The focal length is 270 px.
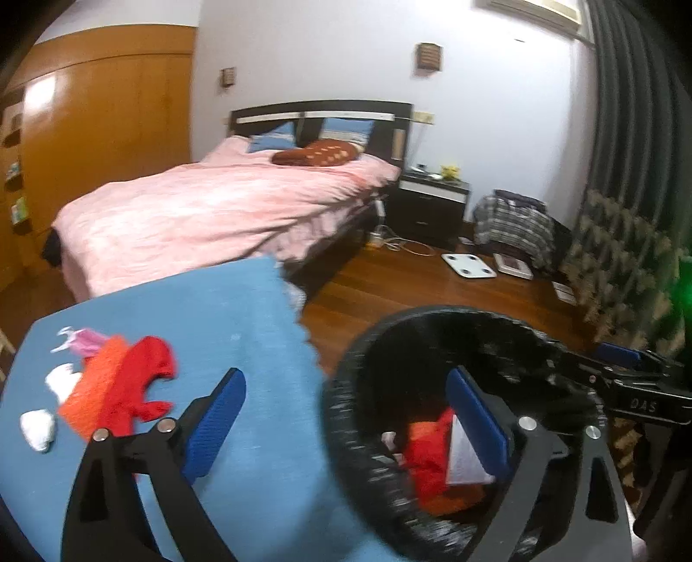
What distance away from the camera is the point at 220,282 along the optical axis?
0.412 metres

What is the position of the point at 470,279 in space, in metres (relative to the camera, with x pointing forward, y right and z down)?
(1.464, 0.746, -0.093)

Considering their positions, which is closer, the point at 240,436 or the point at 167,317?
the point at 240,436

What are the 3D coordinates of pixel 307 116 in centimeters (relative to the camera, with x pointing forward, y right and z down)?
(194.4, -34.2, -156.9)

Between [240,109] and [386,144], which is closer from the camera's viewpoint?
[386,144]

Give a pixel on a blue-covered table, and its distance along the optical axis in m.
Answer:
(242, 311), 0.354 m

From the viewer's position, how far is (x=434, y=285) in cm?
138.8

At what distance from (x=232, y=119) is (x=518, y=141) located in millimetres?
2750

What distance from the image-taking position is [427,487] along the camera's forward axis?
253mm

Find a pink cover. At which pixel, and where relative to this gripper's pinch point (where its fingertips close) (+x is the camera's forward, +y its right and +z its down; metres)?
(207,207), offset (0.560, -0.416, -0.296)

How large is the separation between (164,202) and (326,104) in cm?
178.0

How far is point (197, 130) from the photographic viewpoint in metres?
2.503

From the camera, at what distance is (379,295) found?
4.186 feet

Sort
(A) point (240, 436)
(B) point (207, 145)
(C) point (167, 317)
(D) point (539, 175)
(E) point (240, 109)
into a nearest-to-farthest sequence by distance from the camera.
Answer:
(A) point (240, 436) < (C) point (167, 317) < (D) point (539, 175) < (E) point (240, 109) < (B) point (207, 145)

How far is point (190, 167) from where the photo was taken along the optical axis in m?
1.602

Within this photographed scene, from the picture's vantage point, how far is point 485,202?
1.606 m

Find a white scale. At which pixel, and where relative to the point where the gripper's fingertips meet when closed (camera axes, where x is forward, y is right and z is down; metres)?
(467, 265), offset (1.459, 0.790, -0.226)

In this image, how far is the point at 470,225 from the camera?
1.861 meters

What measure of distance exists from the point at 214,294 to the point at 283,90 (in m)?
2.506

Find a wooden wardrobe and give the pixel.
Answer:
(103, 129)

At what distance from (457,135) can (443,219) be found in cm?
72.2

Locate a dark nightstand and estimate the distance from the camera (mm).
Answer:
(427,202), 1655 mm
